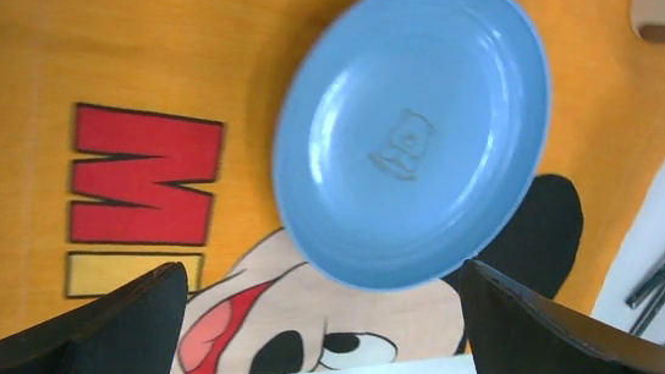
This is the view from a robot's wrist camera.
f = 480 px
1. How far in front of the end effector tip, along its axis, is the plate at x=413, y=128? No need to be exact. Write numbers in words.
One hundred sixty millimetres
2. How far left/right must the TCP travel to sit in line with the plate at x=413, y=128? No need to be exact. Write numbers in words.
Right: fifty-nine millimetres
